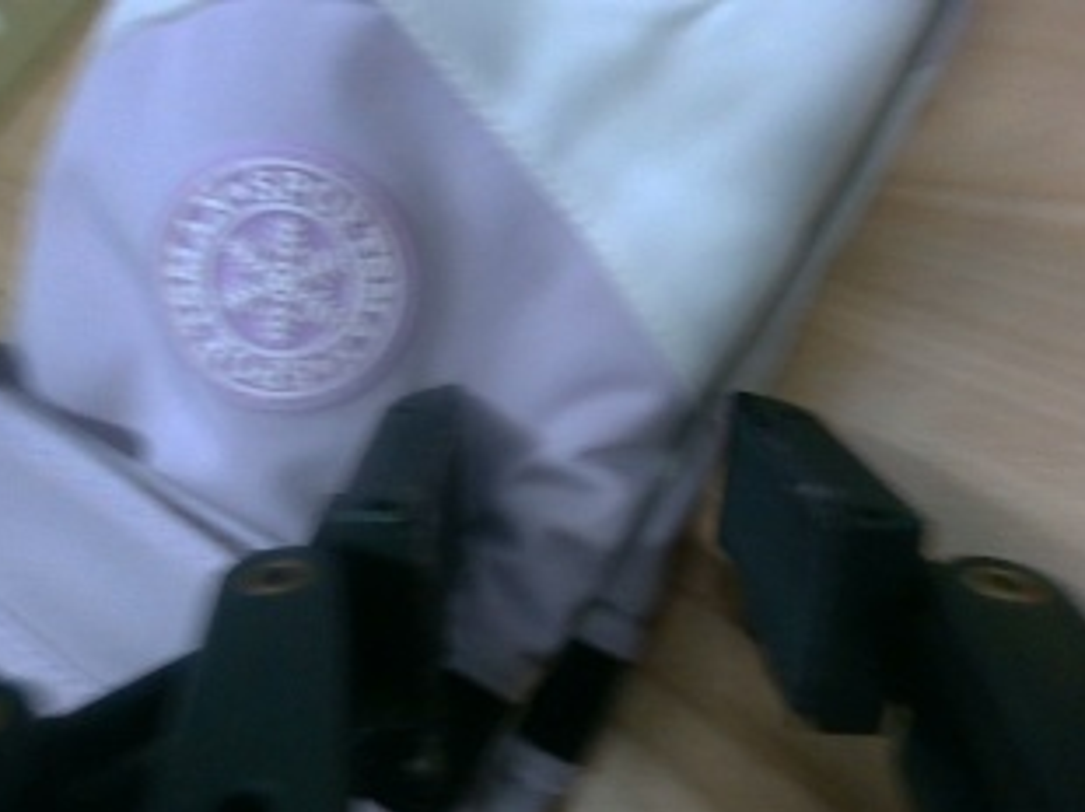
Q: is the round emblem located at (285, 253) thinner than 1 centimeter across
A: No
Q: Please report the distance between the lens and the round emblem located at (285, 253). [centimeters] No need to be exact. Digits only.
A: 10
